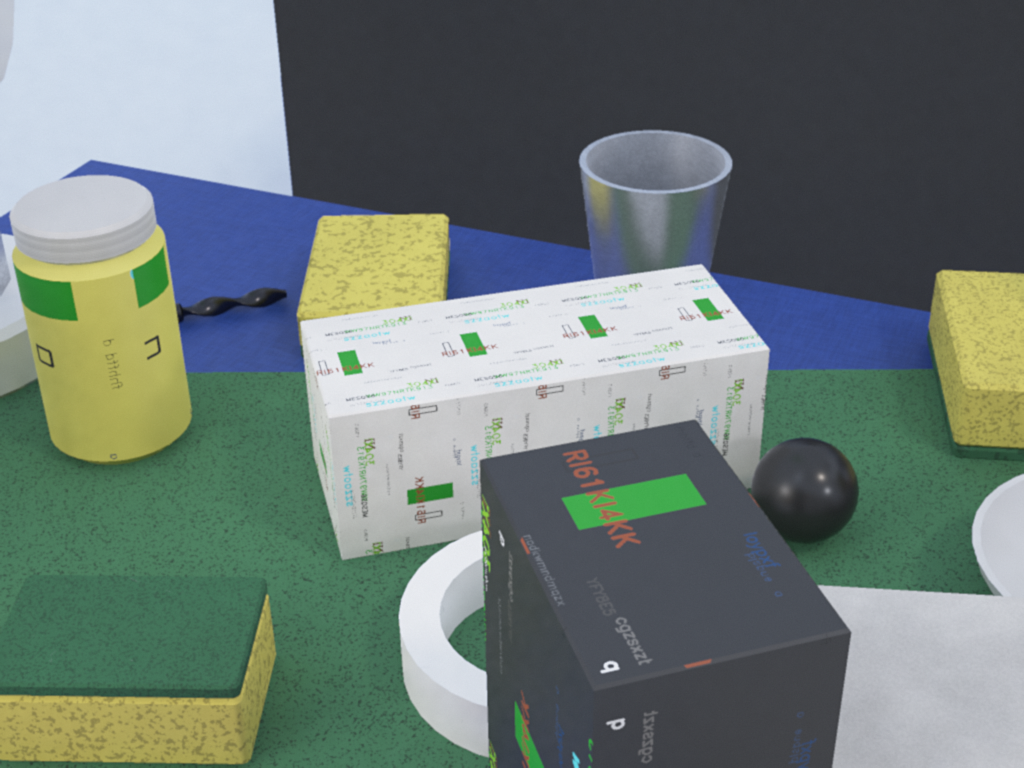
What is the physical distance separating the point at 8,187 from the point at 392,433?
264.1 cm

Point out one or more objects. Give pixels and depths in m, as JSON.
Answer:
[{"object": "cup", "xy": [651, 216], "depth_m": 0.707}]

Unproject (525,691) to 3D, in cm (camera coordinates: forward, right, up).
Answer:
(40.5, 0.4, -8.3)

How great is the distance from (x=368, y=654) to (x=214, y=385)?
0.208 m

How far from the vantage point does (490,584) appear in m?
0.425

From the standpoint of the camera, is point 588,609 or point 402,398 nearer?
point 588,609

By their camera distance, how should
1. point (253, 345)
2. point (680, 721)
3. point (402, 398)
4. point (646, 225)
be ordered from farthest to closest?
point (253, 345), point (646, 225), point (402, 398), point (680, 721)

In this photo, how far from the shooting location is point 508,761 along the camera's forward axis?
0.444 m

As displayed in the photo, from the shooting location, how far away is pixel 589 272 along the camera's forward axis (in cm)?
81.7

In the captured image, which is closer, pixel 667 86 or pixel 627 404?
pixel 627 404

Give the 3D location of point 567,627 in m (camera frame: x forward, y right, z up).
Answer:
(0.353, 0.013, -0.057)

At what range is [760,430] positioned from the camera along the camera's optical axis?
630 mm

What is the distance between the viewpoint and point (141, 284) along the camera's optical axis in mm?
626

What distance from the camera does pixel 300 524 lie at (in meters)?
0.629

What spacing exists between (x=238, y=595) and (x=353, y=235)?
1.007 ft

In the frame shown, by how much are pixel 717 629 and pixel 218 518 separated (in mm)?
330

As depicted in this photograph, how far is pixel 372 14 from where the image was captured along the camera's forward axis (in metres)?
1.106

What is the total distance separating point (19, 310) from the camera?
2.343 ft
